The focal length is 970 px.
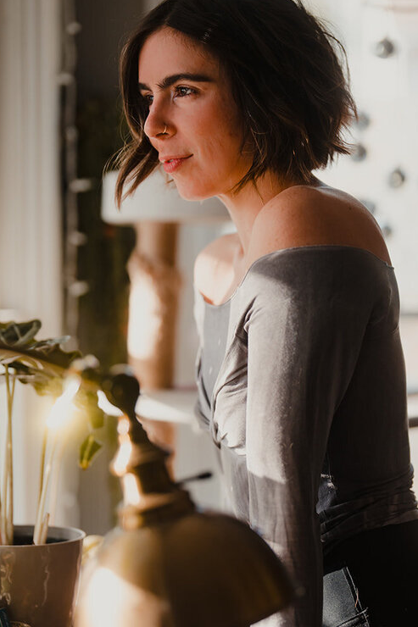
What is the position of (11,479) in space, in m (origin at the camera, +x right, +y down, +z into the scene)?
(-0.26, 0.21, 1.26)

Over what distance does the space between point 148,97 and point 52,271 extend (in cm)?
113

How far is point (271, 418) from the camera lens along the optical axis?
871 mm

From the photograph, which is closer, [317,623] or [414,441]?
[317,623]

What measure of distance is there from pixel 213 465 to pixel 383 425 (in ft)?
5.58

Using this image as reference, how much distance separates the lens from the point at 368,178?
2.78 metres

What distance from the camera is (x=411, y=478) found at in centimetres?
106

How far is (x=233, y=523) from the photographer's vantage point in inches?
23.8

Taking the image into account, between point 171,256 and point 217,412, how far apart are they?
117cm

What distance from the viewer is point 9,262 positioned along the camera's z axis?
7.55 ft

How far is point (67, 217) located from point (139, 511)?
199 centimetres

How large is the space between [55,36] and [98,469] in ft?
3.72

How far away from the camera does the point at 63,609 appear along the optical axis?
3.95ft

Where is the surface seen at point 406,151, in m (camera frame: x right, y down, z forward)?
(0.57, -0.47, 2.77)

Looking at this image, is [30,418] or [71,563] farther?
[30,418]

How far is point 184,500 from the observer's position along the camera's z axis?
596 millimetres

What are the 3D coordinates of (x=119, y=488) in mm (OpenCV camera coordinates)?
(-236, 464, 2561)

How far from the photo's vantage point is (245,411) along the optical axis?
40.6 inches

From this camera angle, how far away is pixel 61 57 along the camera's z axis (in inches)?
98.3

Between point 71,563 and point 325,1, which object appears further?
point 325,1

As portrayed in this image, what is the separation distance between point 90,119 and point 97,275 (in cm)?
40

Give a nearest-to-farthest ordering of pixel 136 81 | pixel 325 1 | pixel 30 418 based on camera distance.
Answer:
pixel 136 81 → pixel 30 418 → pixel 325 1

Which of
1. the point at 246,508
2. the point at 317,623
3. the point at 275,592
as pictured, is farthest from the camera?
the point at 246,508
